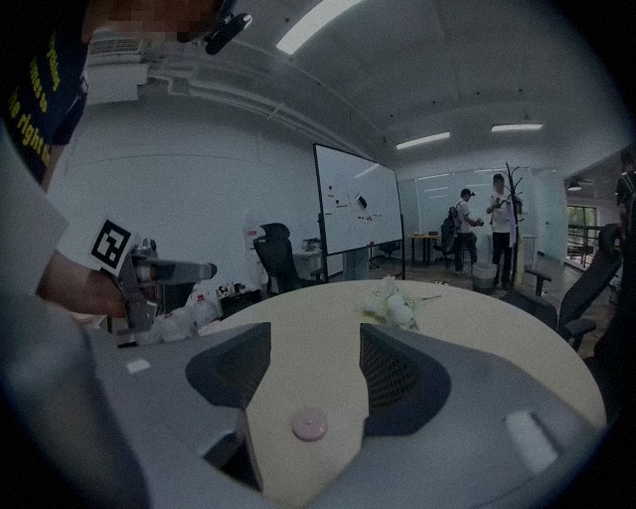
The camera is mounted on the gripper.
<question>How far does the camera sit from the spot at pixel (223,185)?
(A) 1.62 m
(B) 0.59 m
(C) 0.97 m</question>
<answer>(A)</answer>
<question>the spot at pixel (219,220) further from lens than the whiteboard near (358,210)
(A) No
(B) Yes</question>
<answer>(B)</answer>
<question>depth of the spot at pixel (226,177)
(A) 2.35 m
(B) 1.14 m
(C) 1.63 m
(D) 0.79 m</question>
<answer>(C)</answer>
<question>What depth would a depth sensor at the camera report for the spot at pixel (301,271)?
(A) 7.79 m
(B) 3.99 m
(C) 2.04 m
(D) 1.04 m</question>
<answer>(C)</answer>
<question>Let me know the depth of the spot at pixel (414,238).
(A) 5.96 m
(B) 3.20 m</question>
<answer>(B)</answer>
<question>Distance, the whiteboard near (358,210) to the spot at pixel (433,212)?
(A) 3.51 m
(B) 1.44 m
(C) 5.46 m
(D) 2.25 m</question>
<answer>(A)</answer>
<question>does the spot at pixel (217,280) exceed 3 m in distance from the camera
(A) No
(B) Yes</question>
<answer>(A)</answer>
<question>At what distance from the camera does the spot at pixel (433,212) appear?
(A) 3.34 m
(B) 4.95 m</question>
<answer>(A)</answer>
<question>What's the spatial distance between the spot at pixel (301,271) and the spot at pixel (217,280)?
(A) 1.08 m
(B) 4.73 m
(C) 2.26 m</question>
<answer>(A)</answer>
